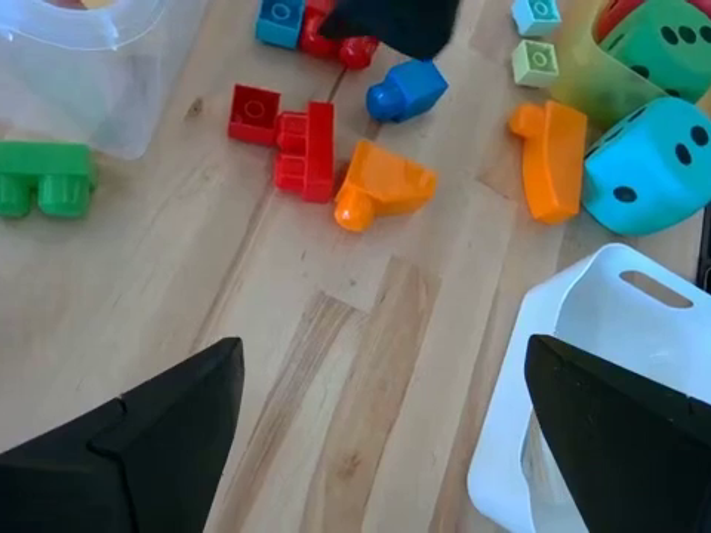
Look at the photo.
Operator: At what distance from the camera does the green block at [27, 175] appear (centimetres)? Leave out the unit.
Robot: 26.9
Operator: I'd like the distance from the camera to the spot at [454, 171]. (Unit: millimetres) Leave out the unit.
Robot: 390
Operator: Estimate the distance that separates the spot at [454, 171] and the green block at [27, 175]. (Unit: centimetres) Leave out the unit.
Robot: 29.5
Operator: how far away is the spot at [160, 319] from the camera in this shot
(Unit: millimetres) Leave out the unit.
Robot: 296
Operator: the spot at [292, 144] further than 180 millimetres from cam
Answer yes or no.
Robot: yes
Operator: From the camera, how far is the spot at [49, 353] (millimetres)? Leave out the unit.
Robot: 273
